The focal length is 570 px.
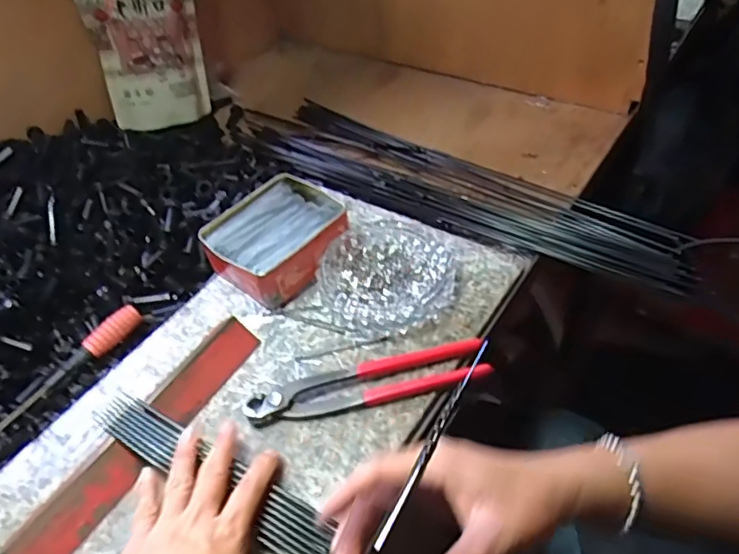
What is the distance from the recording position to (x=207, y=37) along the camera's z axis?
3.373ft

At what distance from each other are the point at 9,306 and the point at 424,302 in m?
0.380

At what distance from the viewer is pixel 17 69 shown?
0.700m

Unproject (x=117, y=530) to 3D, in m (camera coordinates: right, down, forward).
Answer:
(-0.182, 0.183, 0.420)

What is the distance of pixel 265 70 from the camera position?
0.984 metres

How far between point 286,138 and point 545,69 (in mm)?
371

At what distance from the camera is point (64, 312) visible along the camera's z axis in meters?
0.589

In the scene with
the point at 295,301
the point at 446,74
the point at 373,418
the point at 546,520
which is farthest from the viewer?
the point at 446,74

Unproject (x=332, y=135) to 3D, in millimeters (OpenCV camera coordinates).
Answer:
(-49, -189, 767)

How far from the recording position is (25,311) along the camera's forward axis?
0.546 metres

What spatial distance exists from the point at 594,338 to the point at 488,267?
847mm

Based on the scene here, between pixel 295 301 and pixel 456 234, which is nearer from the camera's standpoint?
pixel 295 301

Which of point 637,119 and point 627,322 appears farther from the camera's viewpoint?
point 627,322

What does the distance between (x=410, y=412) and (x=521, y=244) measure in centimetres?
22.3

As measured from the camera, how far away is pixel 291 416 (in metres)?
0.463

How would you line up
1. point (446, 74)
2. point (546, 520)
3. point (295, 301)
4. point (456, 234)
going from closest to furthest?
point (546, 520) < point (295, 301) < point (456, 234) < point (446, 74)

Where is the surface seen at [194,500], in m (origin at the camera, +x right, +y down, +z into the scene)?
(-0.113, 0.145, 0.377)

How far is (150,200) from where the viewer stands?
0.637 meters

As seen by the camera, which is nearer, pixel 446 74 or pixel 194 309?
pixel 194 309

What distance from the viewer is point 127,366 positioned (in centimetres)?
51.9

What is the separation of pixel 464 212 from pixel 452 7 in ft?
1.202

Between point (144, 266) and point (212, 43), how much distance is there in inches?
23.53

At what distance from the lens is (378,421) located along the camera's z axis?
0.458m
